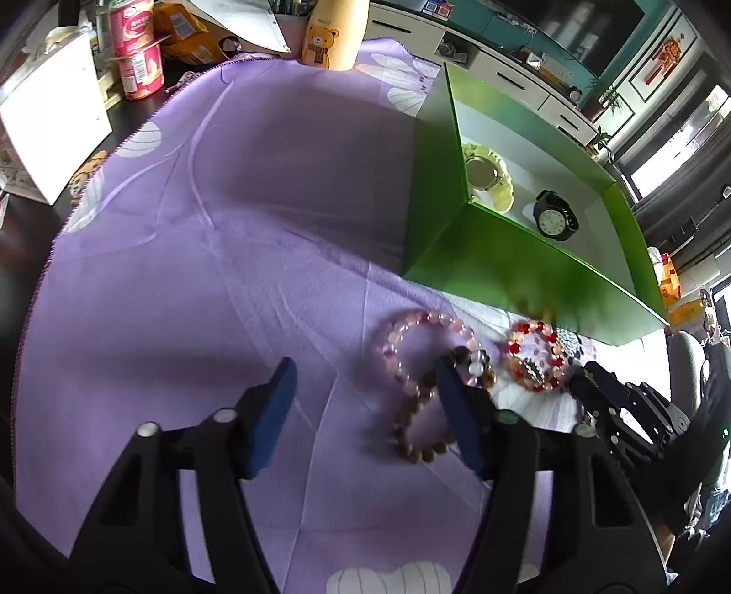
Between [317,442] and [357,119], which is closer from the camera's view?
[317,442]

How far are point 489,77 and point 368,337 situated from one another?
1969mm

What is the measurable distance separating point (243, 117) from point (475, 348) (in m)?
0.25

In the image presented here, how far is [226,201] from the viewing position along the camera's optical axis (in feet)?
0.50

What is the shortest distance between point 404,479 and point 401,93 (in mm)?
365

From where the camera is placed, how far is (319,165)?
0.18m

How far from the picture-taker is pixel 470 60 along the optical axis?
1.24 meters

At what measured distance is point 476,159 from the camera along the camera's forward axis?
19.5cm

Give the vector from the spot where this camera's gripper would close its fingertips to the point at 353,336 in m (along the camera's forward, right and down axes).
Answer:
(0.014, -0.006, -0.011)

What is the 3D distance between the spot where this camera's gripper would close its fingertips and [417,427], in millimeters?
47

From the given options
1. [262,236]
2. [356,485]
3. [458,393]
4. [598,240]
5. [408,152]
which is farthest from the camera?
[598,240]

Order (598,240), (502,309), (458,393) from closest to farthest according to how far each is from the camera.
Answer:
(458,393) → (502,309) → (598,240)

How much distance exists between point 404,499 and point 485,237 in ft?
0.45

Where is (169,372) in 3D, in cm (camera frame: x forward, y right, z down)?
(11.0, -9.7, 4.1)

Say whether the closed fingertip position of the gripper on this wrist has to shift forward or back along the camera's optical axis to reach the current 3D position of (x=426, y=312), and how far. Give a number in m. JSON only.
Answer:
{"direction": "forward", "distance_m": 0.030}

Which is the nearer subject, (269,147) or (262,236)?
(262,236)

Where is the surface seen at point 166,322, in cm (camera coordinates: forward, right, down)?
(11.8, -10.3, 1.7)

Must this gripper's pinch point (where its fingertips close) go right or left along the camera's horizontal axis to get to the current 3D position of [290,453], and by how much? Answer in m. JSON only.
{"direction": "left", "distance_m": 0.035}

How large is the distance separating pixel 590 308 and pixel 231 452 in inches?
8.70

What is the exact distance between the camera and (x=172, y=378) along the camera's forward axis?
4.30 inches

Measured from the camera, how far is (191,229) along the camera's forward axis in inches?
5.52

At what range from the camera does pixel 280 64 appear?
0.24 meters

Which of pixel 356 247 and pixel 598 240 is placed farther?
pixel 598 240

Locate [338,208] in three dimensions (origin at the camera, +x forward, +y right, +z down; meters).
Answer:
(0.174, -0.017, -0.052)

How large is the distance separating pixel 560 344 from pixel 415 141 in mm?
217

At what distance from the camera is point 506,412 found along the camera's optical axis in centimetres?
7.6

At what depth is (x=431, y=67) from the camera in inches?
14.09
